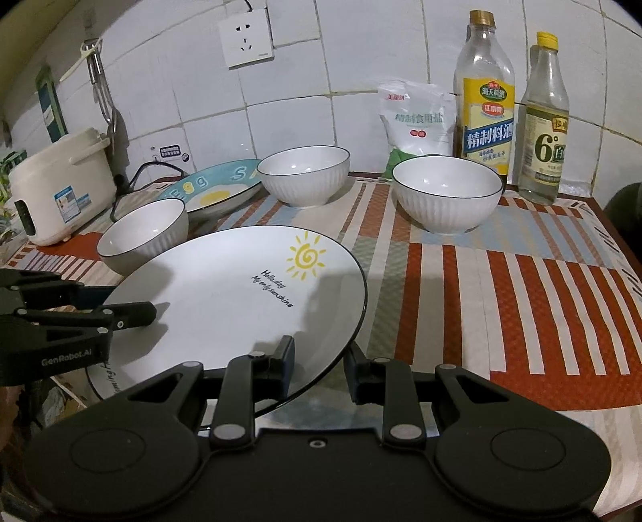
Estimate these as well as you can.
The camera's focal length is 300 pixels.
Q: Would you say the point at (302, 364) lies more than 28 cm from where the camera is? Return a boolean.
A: False
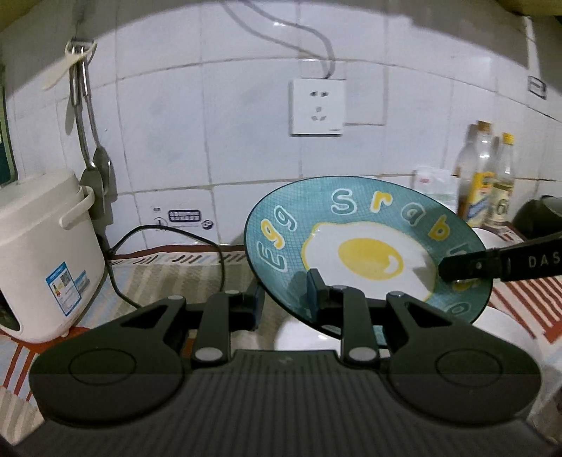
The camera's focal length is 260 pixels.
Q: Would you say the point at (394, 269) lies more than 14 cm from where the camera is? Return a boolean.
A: True
